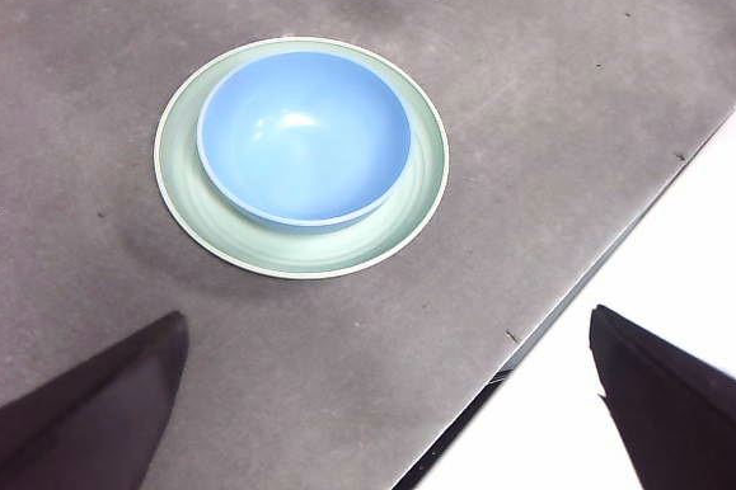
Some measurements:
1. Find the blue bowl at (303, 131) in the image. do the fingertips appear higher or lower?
Lower.
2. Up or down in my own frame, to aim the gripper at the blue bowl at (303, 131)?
Down.
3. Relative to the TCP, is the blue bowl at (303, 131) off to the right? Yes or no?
No.
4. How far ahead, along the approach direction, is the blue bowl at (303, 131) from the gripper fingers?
30.8 centimeters.
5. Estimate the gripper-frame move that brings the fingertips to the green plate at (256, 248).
8.7 centimeters left, then 9.5 centimeters down, then 22.5 centimeters forward.
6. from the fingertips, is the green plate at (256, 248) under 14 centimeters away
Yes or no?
No.
